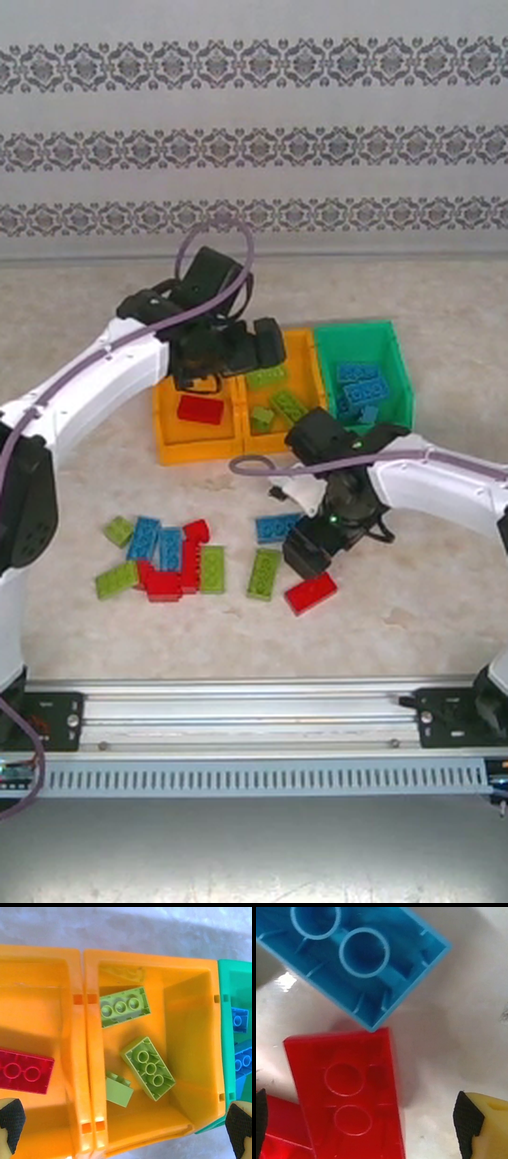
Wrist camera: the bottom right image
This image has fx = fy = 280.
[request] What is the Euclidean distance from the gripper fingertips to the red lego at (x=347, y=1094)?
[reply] 8 millimeters.
